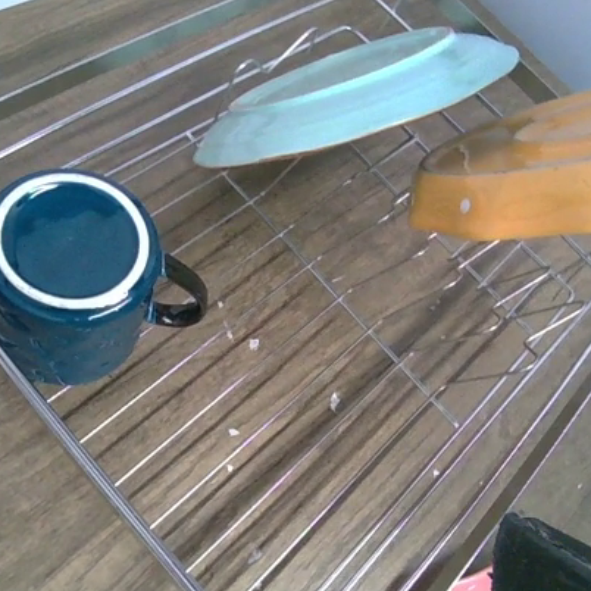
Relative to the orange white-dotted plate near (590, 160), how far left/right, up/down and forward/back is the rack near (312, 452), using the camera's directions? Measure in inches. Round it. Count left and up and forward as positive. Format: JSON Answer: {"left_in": 3, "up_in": -6, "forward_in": 6}
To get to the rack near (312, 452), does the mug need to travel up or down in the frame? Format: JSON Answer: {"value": "down"}
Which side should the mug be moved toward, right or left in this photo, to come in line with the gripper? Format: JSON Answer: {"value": "right"}
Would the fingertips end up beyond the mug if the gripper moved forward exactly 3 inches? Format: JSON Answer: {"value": false}
